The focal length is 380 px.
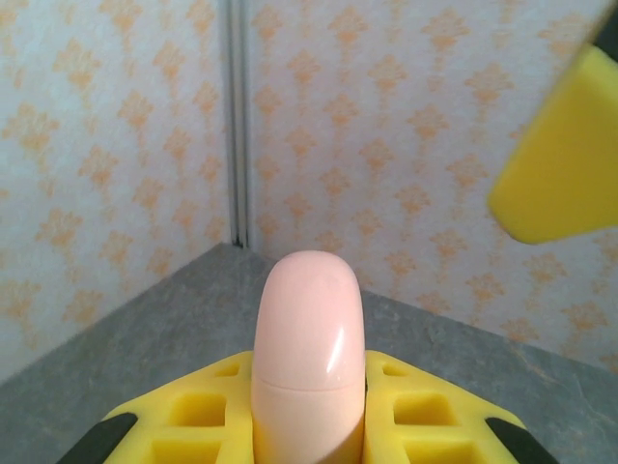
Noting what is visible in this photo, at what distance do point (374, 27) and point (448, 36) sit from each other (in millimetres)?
106

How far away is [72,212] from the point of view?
1.598ft

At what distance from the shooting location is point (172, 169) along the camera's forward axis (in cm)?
61.8

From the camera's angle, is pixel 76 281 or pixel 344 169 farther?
pixel 344 169

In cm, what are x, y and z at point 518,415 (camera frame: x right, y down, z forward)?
(25.6, 21.8, 45.1)

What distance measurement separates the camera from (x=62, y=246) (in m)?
0.48

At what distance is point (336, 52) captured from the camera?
1.924ft

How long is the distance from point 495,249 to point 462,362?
0.606 feet

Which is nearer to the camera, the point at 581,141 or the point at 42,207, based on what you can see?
the point at 581,141

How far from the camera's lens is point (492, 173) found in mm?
549

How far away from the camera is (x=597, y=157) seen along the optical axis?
0.228 feet

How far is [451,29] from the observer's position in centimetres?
50.4

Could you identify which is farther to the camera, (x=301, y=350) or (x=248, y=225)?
(x=248, y=225)

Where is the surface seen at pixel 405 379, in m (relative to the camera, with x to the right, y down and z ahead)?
(0.020, 0.028, 0.073)

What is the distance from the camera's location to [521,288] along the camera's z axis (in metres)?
0.59

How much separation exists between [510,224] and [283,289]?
0.183ft

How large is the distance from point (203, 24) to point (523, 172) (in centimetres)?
63.9

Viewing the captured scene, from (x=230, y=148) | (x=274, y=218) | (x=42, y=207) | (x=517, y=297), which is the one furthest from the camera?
(x=274, y=218)

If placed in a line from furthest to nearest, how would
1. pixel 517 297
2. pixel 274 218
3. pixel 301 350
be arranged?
pixel 274 218 > pixel 517 297 > pixel 301 350

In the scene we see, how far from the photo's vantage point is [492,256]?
1.956 ft

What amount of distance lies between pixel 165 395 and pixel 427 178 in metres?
0.58

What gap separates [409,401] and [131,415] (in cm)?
4.8

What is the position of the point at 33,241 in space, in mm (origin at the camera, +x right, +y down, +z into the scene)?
(-326, 10, 452)
